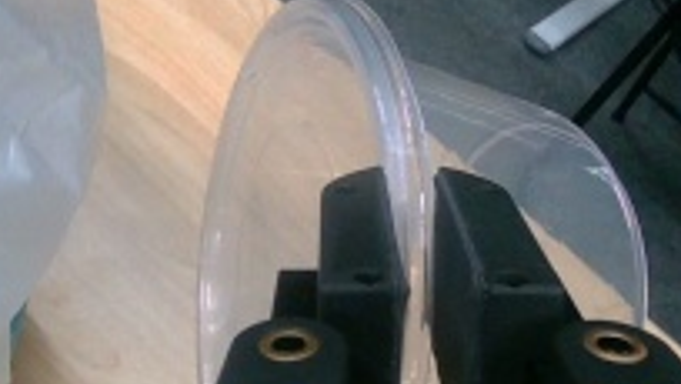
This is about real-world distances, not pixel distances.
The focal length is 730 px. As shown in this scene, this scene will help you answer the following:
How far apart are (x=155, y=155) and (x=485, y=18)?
1.316m

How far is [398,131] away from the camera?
0.107m

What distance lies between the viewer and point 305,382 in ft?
0.216

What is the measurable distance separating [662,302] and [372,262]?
1.329m

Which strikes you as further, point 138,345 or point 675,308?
point 675,308

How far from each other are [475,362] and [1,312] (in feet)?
0.345

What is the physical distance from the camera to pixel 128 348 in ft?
1.135

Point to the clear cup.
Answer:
(288, 185)

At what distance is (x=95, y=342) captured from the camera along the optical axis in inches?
13.53

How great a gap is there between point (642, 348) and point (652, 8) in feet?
6.403

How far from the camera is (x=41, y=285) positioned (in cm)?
35.2

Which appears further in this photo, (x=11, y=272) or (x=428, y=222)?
(x=11, y=272)

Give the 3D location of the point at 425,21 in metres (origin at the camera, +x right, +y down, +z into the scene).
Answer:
(0.180, -0.359, 1.538)

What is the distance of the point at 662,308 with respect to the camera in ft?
4.142

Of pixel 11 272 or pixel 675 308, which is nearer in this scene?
pixel 11 272

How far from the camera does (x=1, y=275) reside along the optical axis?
0.139 m

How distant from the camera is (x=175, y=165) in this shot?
1.358ft

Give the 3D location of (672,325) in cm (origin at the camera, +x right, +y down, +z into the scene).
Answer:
(57.3, 23.1, 124.9)
